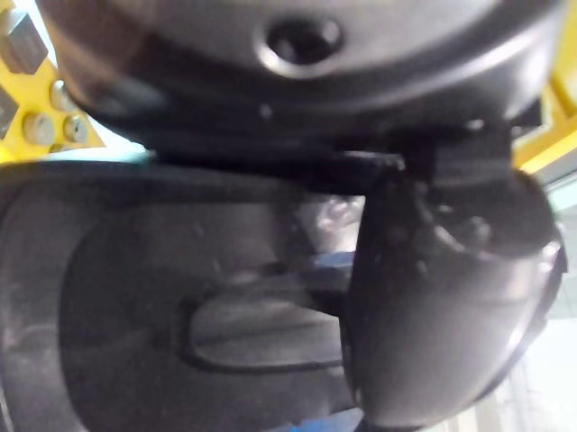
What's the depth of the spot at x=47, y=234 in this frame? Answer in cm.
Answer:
about 6.7 cm
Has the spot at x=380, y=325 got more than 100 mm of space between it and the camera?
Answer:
no
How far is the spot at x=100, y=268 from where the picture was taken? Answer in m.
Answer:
about 0.073 m
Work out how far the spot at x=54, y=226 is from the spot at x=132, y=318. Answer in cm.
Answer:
about 3.1 cm
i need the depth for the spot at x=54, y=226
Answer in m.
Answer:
about 0.067 m
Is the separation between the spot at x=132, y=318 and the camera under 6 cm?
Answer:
no
